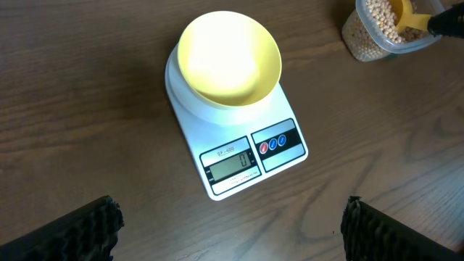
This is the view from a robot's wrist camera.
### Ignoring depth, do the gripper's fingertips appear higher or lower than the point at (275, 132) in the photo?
The gripper's fingertips are lower in the photo.

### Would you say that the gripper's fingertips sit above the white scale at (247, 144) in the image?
No.

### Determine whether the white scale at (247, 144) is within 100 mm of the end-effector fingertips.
no

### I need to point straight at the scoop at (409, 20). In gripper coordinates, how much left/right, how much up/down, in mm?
To center the scoop at (409, 20) on the tool axis, the gripper moves 252 mm right and 67 mm up.

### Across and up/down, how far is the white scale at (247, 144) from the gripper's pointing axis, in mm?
It's 18 mm right and 79 mm down in the gripper's frame.

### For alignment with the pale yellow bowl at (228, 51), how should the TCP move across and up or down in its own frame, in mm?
It's 7 mm left and 31 mm up.

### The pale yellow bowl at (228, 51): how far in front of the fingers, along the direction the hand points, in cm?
24.8 cm more.

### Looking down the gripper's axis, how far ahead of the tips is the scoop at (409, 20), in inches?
11.7 in.

